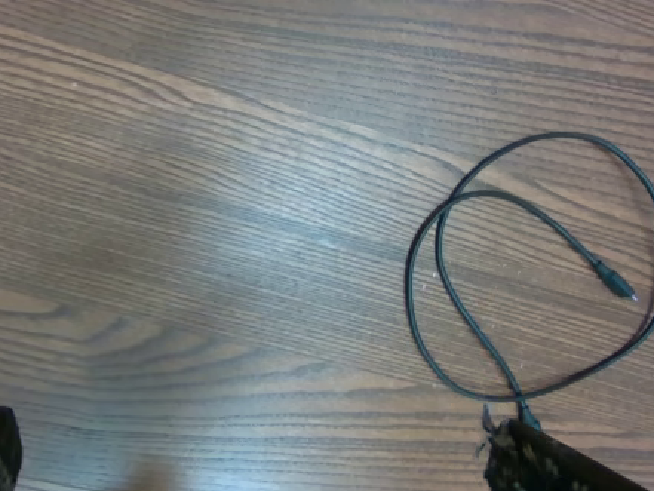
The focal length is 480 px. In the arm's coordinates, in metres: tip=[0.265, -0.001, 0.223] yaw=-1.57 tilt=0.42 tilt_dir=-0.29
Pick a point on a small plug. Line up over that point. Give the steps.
Small plug: pixel (611, 279)
Going straight down, the gripper lands at: (218, 298)
Error right in the image ≈ 0.289 m
Error up in the image ≈ 0.013 m
Image right, in the arm's axes = (cos(yaw), sin(yaw)) = (cos(-1.57), sin(-1.57)) = (0.001, -1.000)
Image up, in the arm's axes = (-sin(yaw), cos(yaw)) = (1.000, 0.001)
Move = error right × image right + error up × image up = 0.289 × (0.001, -1.000) + 0.013 × (1.000, 0.001) = (0.013, -0.289) m
Target = tip + move = (0.265, -0.001) + (0.013, -0.289) = (0.278, -0.290) m
Distance to move = √(0.013² + (-0.289)²) = 0.289 m
Already lined up (within 0.02 m)? 0.289 ≥ 0.02, so no
